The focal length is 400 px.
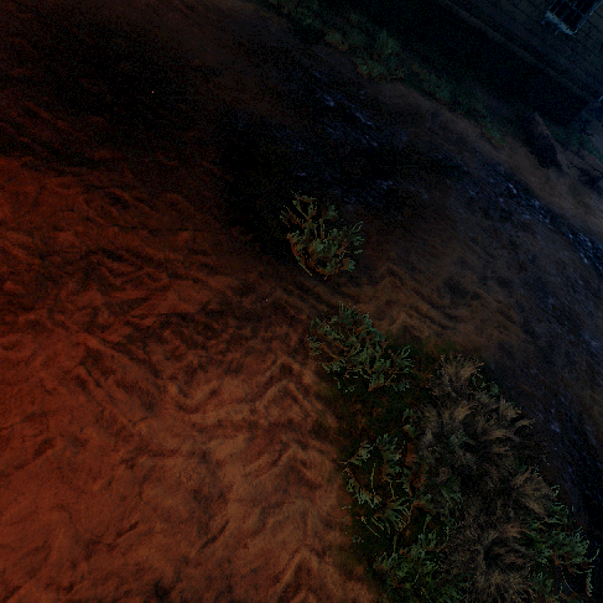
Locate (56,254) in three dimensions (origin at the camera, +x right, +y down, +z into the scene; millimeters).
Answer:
(-1677, -307, 2921)

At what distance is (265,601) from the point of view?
218 cm

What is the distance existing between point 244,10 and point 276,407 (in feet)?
21.1

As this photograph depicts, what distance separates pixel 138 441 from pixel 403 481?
192cm

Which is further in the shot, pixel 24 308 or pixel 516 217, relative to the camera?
pixel 516 217

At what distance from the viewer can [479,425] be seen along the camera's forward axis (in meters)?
3.19

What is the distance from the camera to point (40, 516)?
2.03 metres

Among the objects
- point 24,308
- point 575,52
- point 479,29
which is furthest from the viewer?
point 575,52

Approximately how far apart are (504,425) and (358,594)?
1.86 m

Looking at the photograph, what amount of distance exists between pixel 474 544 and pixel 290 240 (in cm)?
303

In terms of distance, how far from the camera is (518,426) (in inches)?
143

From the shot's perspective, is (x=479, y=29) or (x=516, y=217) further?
(x=479, y=29)

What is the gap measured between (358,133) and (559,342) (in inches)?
164

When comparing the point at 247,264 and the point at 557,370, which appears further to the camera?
the point at 557,370

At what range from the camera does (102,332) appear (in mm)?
2723

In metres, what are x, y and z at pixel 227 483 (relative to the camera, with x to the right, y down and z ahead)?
(-0.46, 1.16, 2.46)

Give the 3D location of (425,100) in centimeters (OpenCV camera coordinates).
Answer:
(254, -401, 822)

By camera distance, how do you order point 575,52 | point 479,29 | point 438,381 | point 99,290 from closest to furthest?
point 99,290
point 438,381
point 479,29
point 575,52

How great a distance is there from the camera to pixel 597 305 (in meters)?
6.61

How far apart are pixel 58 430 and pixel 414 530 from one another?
8.04ft

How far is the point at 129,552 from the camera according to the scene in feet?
6.78

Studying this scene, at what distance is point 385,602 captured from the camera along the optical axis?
2.41 m

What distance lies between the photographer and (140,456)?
7.75 ft
